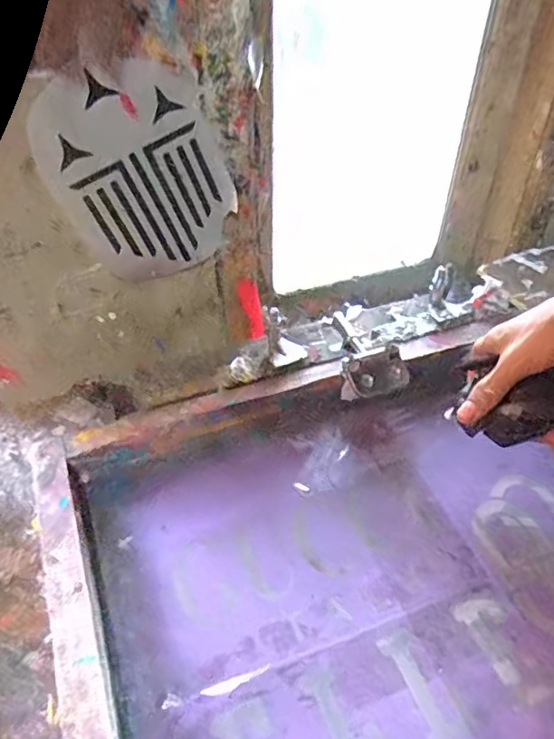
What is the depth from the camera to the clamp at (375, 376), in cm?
57.9
